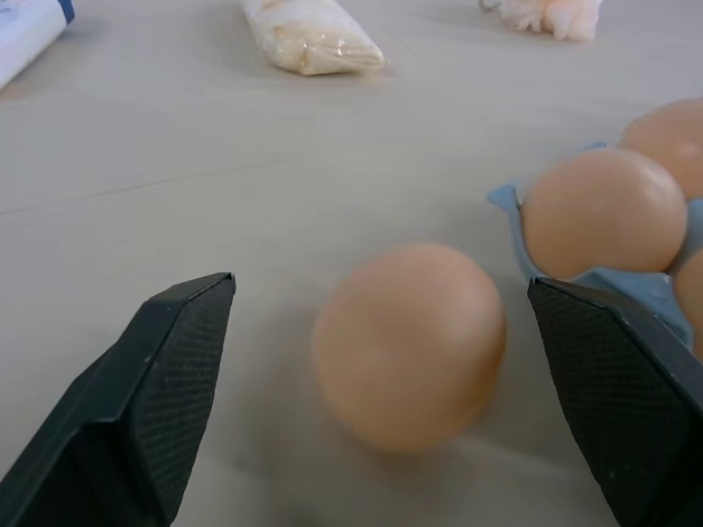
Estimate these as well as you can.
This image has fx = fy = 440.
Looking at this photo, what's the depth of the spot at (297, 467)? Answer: 9.3 cm
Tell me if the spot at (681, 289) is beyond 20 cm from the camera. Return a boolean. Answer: false
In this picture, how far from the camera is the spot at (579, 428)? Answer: 7.7 cm
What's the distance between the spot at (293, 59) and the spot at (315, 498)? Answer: 25.7 cm
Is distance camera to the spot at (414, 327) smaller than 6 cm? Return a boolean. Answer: false
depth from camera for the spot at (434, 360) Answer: 8.7 cm
